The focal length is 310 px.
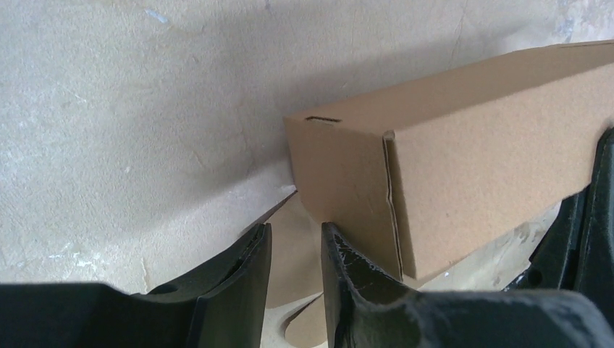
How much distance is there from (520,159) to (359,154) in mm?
61

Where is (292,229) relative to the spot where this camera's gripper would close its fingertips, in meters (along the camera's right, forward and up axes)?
(-0.005, 0.057, -0.009)

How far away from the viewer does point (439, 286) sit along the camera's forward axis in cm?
31.6

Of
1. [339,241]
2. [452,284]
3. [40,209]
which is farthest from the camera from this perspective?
[452,284]

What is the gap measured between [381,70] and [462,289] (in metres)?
0.266

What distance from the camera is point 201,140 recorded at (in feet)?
0.528

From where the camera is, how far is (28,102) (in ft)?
0.407

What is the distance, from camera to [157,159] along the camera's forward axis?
0.154m

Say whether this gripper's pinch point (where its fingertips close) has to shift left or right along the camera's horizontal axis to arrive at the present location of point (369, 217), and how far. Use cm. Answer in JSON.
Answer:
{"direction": "right", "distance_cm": 2.9}

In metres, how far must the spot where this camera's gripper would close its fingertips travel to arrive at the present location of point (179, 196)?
0.066

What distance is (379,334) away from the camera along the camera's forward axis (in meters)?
0.048

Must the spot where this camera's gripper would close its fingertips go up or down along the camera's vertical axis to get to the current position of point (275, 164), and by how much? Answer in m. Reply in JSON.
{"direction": "up", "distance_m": 0.032}

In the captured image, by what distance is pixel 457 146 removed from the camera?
10.0cm

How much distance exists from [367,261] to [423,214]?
2.4 centimetres

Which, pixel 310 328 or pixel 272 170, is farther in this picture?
pixel 310 328

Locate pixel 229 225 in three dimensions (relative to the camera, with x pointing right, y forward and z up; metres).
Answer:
(-0.048, 0.183, -0.028)

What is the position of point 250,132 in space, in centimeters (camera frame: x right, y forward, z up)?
(-3.4, 17.2, 2.5)

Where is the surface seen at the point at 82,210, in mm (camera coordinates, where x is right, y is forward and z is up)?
(-107, 144, -16)

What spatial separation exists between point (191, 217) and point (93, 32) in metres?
0.096

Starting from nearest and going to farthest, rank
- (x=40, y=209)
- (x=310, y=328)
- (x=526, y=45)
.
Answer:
1. (x=40, y=209)
2. (x=310, y=328)
3. (x=526, y=45)

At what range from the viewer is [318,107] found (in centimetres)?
18.1

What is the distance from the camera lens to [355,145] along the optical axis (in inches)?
4.21

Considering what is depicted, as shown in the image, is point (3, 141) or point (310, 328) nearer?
point (3, 141)

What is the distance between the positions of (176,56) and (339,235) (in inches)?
4.35

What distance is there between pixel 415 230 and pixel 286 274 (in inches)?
5.30

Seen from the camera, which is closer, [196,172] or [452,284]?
[196,172]

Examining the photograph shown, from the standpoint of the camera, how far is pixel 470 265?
333 mm
